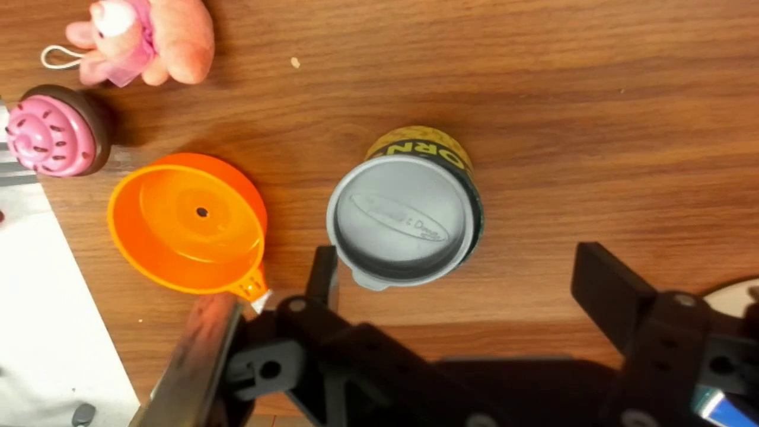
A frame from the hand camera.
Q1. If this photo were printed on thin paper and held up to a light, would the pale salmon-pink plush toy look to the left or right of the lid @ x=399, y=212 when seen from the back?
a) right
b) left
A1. a) right

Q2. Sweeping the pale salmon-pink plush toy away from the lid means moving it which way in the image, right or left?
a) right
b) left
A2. b) left

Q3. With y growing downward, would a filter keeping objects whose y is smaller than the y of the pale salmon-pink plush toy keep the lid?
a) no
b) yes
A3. a) no

